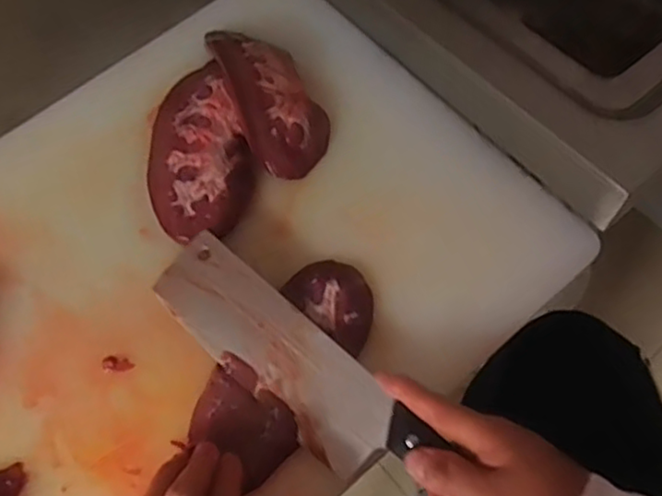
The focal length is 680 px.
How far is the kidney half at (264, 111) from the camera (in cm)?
56.0
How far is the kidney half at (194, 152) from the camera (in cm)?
54.8
